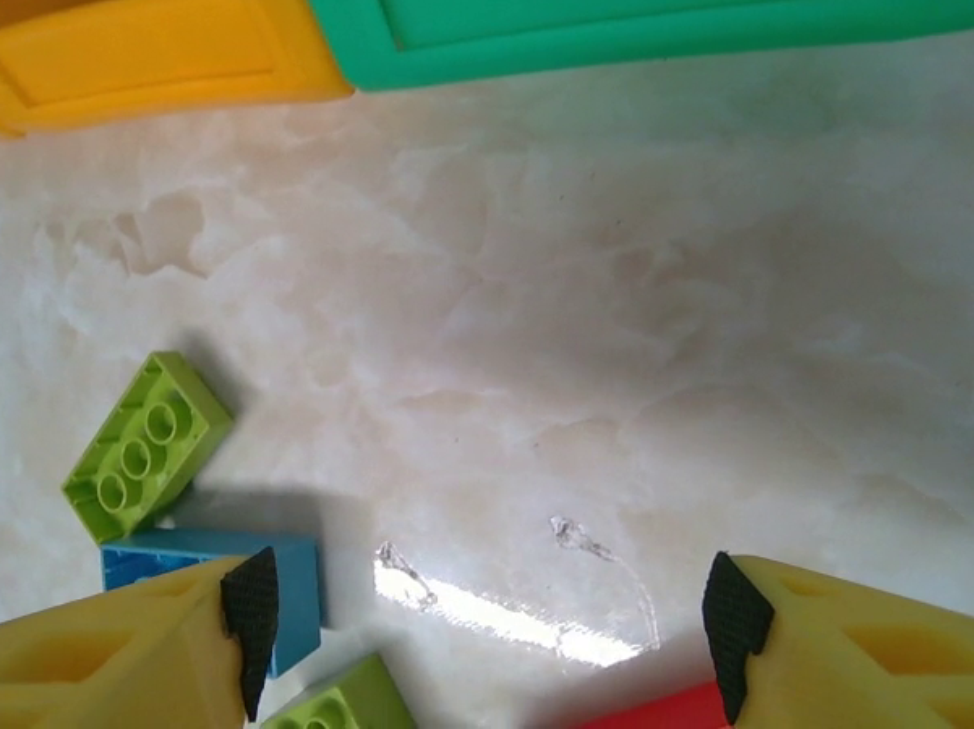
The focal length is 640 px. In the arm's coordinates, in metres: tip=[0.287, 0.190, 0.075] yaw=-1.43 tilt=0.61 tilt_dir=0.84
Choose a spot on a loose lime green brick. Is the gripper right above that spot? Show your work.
Loose lime green brick: pixel (145, 447)
Where the gripper would land: (598, 494)
Gap right in the image ≈ -0.138 m
Gap up in the image ≈ 0.004 m
Image right, in the arm's axes = (cos(yaw), sin(yaw)) = (cos(-1.43), sin(-1.43)) = (0.140, -0.990)
Image up, in the arm's axes = (-sin(yaw), cos(yaw)) = (0.990, 0.140)
Move = gap right · image right + gap up · image up = -0.138 · (0.140, -0.990) + 0.004 · (0.990, 0.140) = (-0.015, 0.137) m
Goal = tip + move = (0.287, 0.190) + (-0.015, 0.137) = (0.272, 0.327) m
Distance to move = √((-0.015)² + 0.137²) = 0.138 m
Lined up (within 0.02 m)? 0.138 ≥ 0.02, so no
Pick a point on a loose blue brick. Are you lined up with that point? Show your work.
Loose blue brick: pixel (290, 593)
Where the gripper would land: (598, 494)
Gap right in the image ≈ -0.080 m
Gap up in the image ≈ -0.031 m
Image right, in the arm's axes = (cos(yaw), sin(yaw)) = (cos(-1.43), sin(-1.43)) = (0.140, -0.990)
Image up, in the arm's axes = (-sin(yaw), cos(yaw)) = (0.990, 0.140)
Move = gap right · image right + gap up · image up = -0.080 · (0.140, -0.990) + (-0.031) · (0.990, 0.140) = (-0.042, 0.075) m
Goal = tip + move = (0.287, 0.190) + (-0.042, 0.075) = (0.245, 0.265) m
Distance to move = √((-0.042)² + 0.075²) = 0.086 m
Lined up (within 0.02 m)? 0.086 ≥ 0.02, so no
